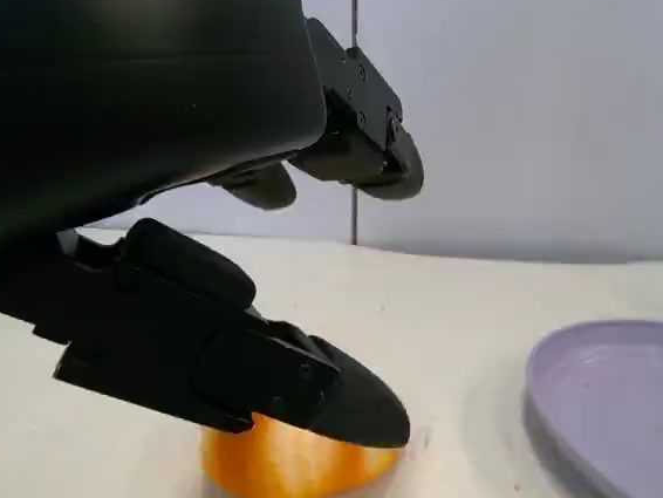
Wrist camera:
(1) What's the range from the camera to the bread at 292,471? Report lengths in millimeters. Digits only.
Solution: 203
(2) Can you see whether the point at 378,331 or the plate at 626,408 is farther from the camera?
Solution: point at 378,331
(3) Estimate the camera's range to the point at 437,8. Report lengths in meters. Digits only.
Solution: 0.444
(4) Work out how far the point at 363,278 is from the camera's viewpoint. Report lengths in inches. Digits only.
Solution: 18.8
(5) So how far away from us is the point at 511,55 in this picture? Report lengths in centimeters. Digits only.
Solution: 44.8
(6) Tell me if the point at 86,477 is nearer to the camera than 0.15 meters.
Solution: No
